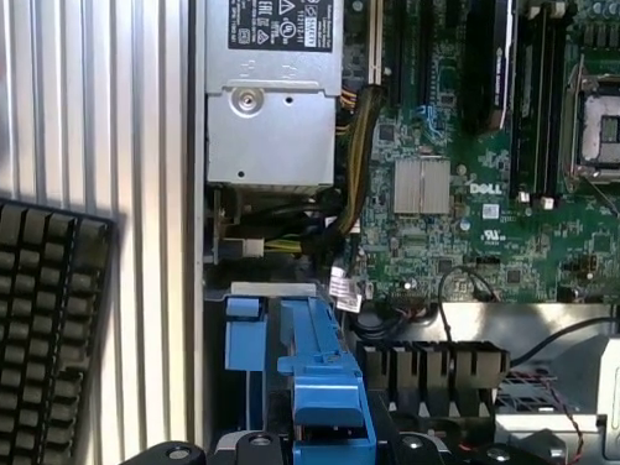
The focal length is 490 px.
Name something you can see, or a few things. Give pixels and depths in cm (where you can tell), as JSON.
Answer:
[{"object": "disk", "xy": [324, 376]}, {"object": "keyboard", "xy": [4, 376], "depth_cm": 36.5}]

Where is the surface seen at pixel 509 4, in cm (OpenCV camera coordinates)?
(12.9, -14.8, 32.8)

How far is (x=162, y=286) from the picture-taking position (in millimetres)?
409

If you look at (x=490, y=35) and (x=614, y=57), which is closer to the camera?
(x=490, y=35)

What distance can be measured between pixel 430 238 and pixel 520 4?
0.20m

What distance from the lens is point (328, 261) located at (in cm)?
34.6

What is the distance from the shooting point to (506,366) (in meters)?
0.33

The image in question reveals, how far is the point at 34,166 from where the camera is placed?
39.6 centimetres

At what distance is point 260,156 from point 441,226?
0.683 ft

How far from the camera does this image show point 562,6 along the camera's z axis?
1.259ft

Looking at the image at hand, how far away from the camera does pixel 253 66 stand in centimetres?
23.9

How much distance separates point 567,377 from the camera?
1.191 feet

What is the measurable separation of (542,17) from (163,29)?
0.30 m

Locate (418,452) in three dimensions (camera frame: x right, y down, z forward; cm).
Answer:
(2.3, 4.7, 10.3)

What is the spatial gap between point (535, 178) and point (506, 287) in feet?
0.30

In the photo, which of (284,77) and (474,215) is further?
(474,215)

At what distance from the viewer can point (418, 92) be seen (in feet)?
1.30
